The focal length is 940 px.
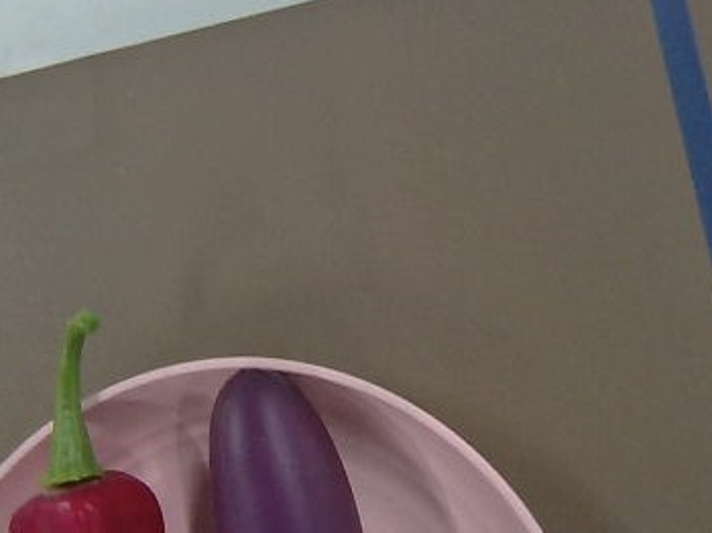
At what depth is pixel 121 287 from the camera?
318 mm

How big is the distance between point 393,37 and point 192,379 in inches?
5.07

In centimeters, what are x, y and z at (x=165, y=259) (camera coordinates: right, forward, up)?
(-6.3, 31.6, 0.2)

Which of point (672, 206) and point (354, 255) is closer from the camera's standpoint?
point (672, 206)

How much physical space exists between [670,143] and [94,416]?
0.629 ft

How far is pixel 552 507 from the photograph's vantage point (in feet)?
0.892

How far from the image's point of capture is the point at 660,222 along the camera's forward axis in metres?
0.281

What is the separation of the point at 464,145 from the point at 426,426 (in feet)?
0.310

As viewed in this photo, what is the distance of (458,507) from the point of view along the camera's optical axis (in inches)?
10.53

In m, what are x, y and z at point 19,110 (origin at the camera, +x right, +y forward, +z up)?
(-0.119, 0.340, 0.055)

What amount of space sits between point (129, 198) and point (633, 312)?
17.0 centimetres

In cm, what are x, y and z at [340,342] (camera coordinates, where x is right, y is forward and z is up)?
(-0.5, 29.7, -2.4)

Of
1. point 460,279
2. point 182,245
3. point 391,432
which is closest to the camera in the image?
point 391,432

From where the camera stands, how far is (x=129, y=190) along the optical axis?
1.064 ft

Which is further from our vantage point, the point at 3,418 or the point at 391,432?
the point at 3,418

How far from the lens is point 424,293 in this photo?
29.4 centimetres

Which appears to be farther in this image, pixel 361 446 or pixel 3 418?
pixel 3 418

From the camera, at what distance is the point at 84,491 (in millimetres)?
260

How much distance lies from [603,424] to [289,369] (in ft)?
0.305

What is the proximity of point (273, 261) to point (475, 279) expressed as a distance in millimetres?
66

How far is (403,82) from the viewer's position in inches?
12.14

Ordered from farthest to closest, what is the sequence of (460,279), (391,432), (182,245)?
(182,245) > (460,279) > (391,432)

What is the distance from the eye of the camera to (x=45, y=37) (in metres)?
0.448
